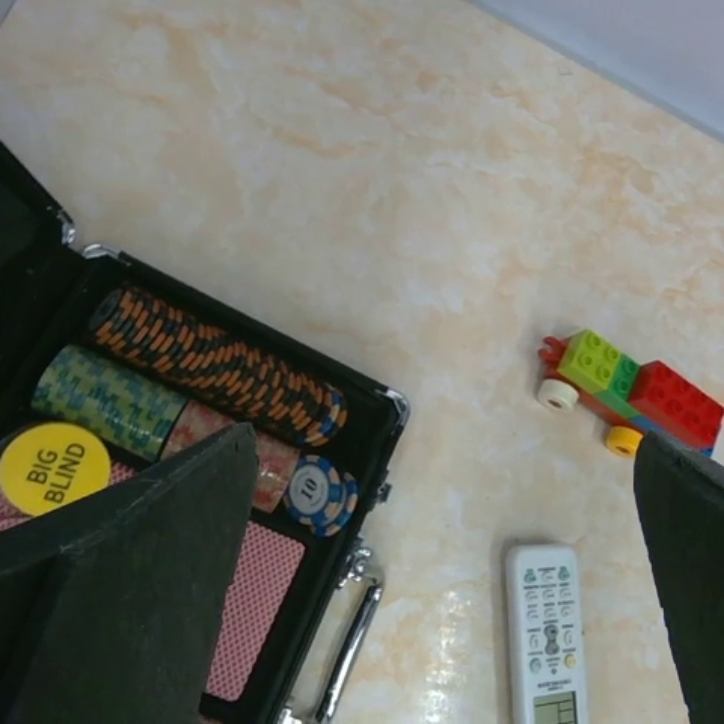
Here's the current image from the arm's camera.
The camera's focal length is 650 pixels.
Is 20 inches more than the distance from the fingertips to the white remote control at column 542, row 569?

Yep.

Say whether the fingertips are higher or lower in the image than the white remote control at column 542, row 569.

Higher.

